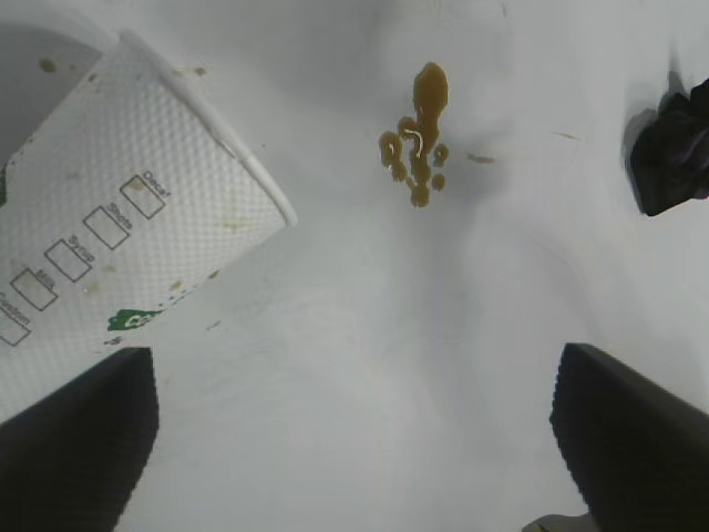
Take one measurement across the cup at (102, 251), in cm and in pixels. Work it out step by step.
Physical size ≈ 6.5 cm
Edges: (25, 144), (151, 319)
Size in the image = sqrt((151 - 25)^2 + (319 - 144)^2) = 216 px
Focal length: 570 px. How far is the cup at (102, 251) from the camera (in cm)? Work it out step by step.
Depth = focal length * physical size / size in the image = 570 * 6.5 / 216 = 17.2 cm
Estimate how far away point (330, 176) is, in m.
0.274
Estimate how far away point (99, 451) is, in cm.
9.8
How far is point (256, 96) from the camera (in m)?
0.250
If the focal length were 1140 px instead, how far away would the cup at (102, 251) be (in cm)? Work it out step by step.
Depth = focal length * physical size / size in the image = 1140 * 6.5 / 216 = 34.3 cm
